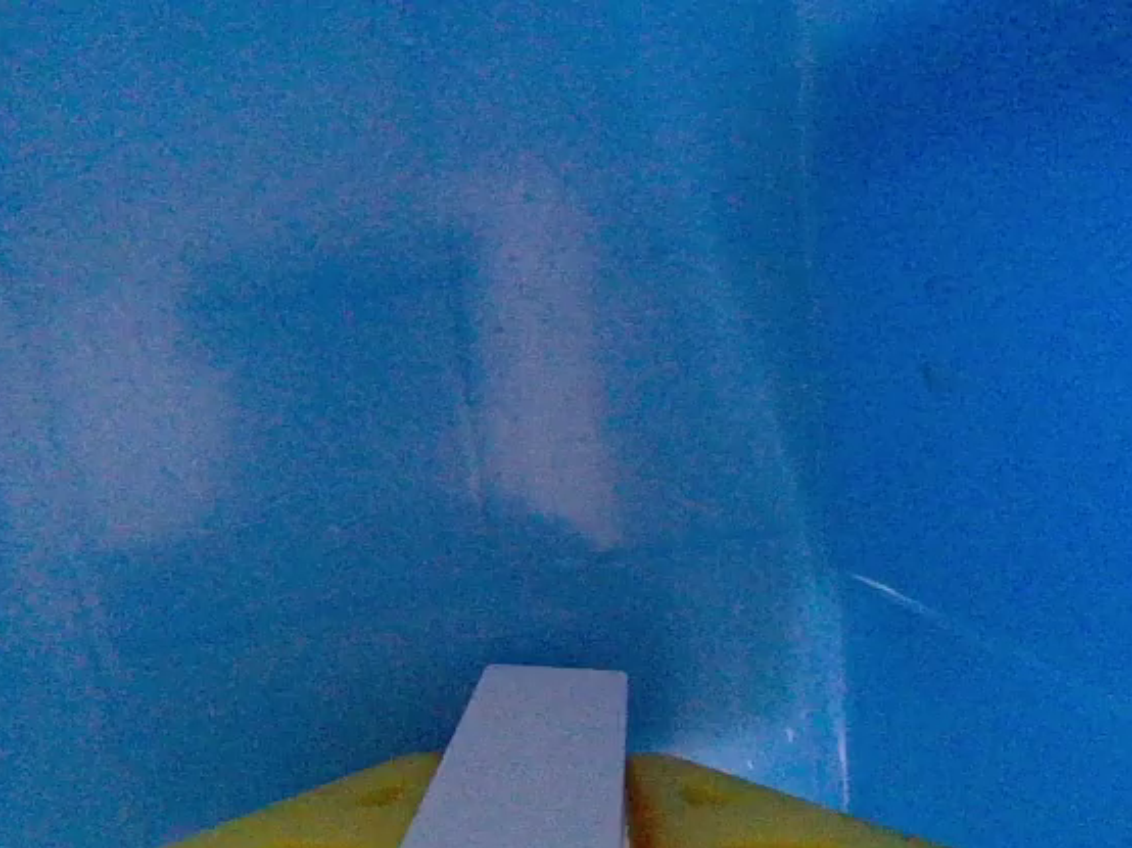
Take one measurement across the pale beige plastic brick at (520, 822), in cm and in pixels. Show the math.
True size: about 1.8 cm
Edges: (413, 822), (624, 822)
Apparent size = 624 - 413 = 211 px
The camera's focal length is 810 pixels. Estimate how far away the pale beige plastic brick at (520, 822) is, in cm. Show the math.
Distance from the camera = focal length * true size / apparent size = 810 * 1.8 / 211 = 6.9 cm
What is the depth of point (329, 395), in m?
0.084
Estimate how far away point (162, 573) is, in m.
0.084
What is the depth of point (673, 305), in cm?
8.9
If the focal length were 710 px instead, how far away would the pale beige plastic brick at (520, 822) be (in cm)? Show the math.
Distance from the camera = focal length * true size / apparent size = 710 * 1.8 / 211 = 6.1 cm
